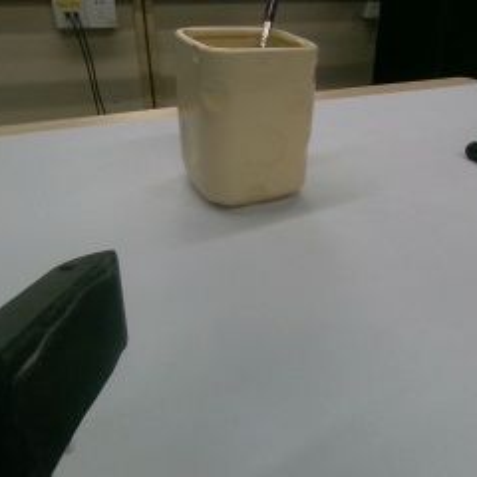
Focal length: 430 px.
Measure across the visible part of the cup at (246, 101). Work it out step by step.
Real size ≈ 13.3 cm
Edges: (246, 28), (246, 203)
Size in pixels = 203 − 28 = 175 px
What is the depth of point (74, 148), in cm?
38.8
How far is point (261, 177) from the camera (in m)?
0.304
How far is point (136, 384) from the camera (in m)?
0.188
